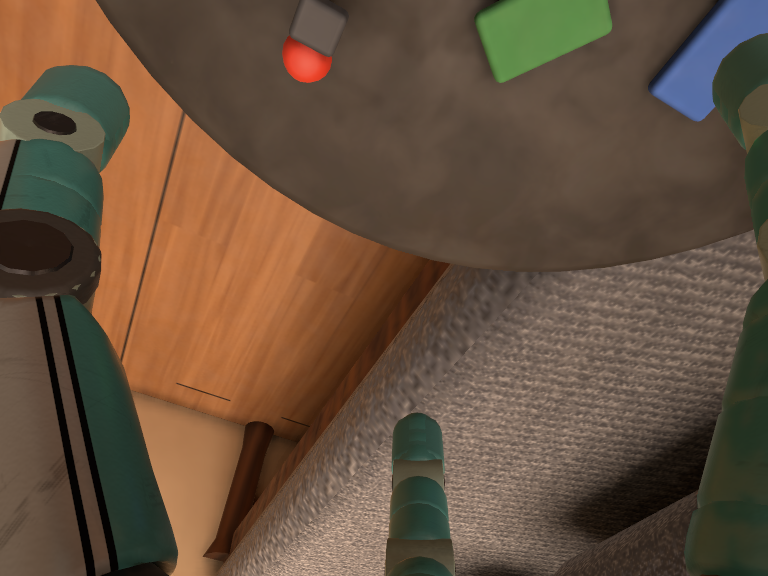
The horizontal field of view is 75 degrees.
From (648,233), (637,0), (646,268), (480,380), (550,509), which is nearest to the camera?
(637,0)

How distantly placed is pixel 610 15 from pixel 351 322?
83.0 cm

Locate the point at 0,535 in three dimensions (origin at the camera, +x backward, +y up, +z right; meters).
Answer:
(-0.047, -0.023, -0.036)

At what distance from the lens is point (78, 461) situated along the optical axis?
0.174ft

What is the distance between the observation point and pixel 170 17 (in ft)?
0.878

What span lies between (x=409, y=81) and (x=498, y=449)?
382mm

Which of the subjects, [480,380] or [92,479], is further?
[480,380]

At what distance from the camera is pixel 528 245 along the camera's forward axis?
35.1 centimetres

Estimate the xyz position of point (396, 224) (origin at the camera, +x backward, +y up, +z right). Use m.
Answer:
(-0.344, 0.043, 0.009)

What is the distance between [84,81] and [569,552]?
747mm

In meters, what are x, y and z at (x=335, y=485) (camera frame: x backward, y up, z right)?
(-0.601, -0.236, -0.058)

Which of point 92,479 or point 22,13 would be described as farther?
point 22,13

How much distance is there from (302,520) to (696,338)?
0.516 meters

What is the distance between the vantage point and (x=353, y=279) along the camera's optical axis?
3.153 ft

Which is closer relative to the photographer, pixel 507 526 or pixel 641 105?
pixel 641 105

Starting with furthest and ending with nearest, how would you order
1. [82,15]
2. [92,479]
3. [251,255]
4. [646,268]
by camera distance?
[251,255]
[82,15]
[646,268]
[92,479]

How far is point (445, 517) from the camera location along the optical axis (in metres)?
0.146

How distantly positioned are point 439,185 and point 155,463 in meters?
1.061

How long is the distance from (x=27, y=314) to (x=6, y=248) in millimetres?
12

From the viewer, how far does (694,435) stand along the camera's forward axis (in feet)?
1.605

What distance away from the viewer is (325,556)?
2.299 ft

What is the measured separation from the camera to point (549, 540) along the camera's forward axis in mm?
642

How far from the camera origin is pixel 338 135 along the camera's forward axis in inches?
12.03
